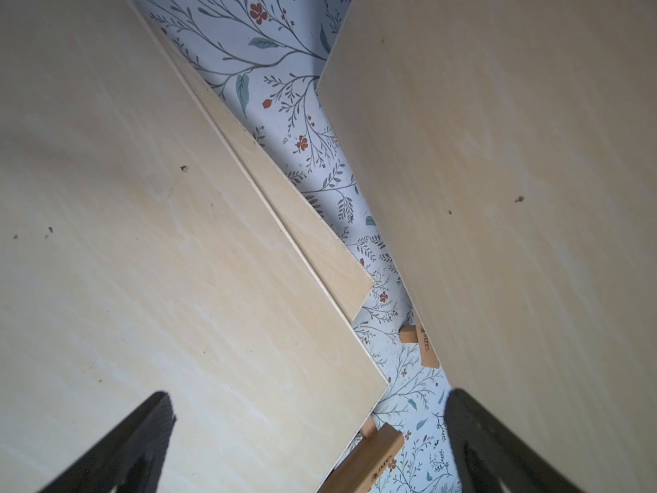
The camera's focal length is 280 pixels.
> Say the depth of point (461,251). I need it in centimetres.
21
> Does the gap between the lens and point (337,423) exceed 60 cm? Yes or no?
no
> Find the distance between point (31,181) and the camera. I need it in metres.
0.13
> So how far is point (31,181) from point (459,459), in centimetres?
21
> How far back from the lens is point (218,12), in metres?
0.22
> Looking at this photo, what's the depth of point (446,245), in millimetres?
215
